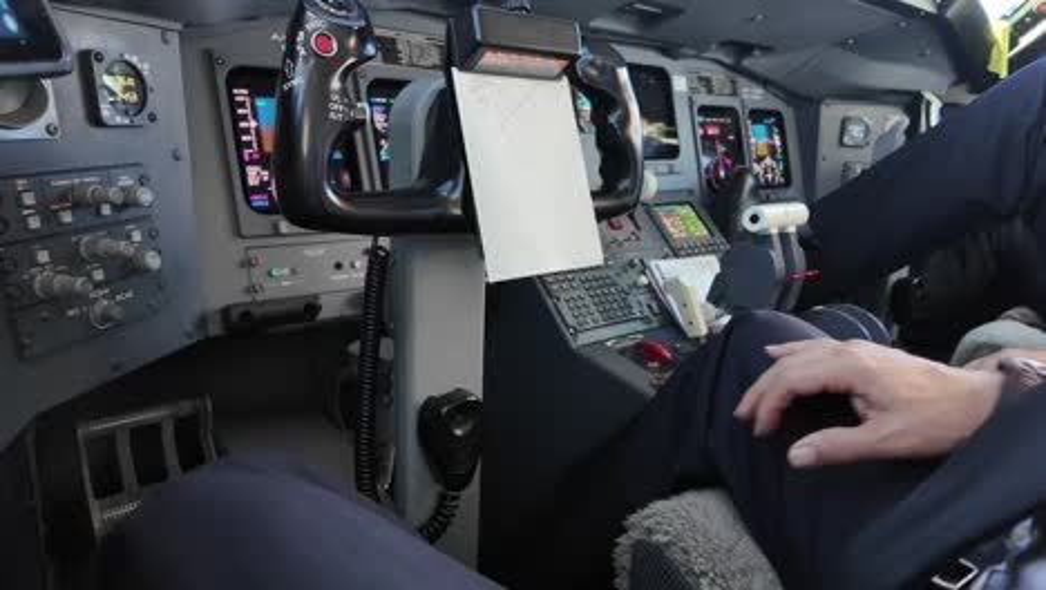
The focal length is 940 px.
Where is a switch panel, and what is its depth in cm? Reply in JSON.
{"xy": [305, 269], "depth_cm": 126.2}
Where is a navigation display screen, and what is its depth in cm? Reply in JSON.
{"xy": [253, 132], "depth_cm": 123.0}
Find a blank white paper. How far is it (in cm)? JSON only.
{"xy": [526, 175], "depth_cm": 84.6}
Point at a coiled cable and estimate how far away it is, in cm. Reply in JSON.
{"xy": [369, 374], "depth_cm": 100.2}
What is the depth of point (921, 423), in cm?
72.6
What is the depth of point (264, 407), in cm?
150.8
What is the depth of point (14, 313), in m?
0.897
